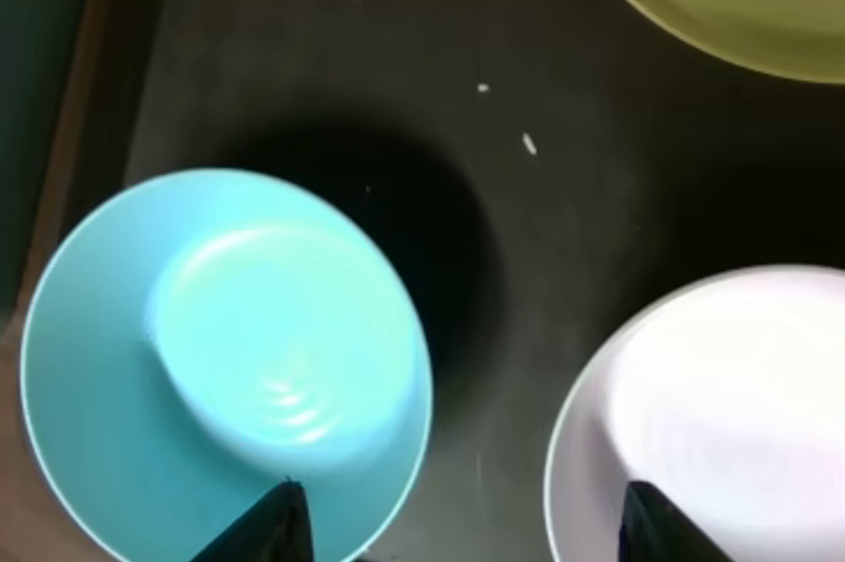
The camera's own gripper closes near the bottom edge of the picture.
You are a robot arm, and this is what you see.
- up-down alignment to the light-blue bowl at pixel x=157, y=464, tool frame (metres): down: 0.08
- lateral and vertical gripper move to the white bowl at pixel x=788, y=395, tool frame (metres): right: 0.10; down: 0.06
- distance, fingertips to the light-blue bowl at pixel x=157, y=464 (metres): 0.17
